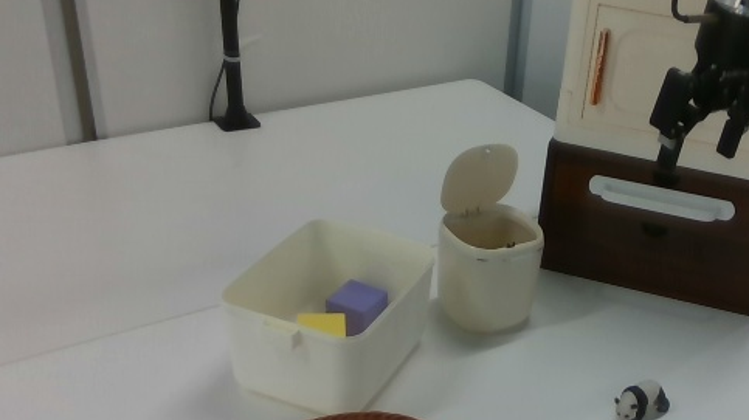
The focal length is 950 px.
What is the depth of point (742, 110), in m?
0.969
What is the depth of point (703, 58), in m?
0.911
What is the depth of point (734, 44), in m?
0.887
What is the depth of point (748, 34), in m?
0.880
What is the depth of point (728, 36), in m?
0.886
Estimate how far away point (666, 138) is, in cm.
95.0
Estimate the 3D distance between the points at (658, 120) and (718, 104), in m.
0.062
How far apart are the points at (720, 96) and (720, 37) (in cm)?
6.0
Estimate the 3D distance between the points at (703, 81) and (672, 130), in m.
0.055
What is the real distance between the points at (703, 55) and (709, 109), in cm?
5.3
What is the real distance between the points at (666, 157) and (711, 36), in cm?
12.5
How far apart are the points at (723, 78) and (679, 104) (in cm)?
5.7
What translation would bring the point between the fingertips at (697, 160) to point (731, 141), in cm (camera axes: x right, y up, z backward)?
3.9, 2.2, -1.1
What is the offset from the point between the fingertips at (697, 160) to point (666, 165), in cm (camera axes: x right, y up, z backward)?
-3.9, -1.1, 3.8
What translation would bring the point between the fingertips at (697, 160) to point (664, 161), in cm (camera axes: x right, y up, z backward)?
-4.1, -0.8, 3.9
